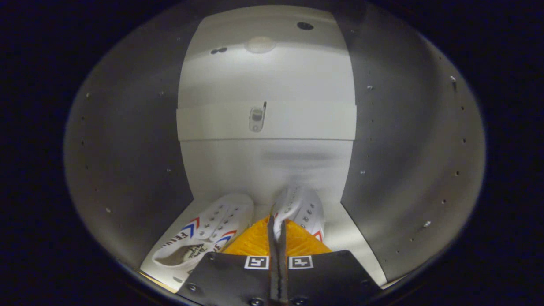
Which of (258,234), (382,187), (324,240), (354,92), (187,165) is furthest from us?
(187,165)

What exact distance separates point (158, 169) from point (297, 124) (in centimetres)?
25.7

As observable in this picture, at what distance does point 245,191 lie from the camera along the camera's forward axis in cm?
28.1

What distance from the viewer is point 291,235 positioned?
0.330ft

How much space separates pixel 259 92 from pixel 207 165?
18.5 centimetres

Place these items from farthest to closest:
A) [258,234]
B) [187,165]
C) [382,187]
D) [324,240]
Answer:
[187,165] > [324,240] > [382,187] > [258,234]

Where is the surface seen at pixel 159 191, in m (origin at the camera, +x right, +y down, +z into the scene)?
(-0.196, 0.072, 0.184)

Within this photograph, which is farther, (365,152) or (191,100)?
(191,100)

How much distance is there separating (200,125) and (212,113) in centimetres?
3.4

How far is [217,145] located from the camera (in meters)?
0.25

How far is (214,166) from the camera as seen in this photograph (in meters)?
0.27

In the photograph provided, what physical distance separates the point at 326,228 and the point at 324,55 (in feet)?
1.17

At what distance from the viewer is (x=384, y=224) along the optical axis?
0.406 ft

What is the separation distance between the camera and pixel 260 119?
0.777 ft

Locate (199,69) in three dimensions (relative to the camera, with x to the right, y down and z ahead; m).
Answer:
(-0.143, -0.188, 0.211)

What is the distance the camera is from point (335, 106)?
8.81 inches

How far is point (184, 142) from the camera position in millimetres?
254

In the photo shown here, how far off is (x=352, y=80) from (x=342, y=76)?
2.0 cm

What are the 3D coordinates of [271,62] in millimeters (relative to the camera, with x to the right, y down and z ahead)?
(-4, -183, 207)

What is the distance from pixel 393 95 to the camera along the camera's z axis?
116 millimetres

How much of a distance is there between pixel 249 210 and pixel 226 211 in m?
0.04

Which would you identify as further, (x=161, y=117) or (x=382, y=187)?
(x=161, y=117)

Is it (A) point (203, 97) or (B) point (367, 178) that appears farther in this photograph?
(A) point (203, 97)
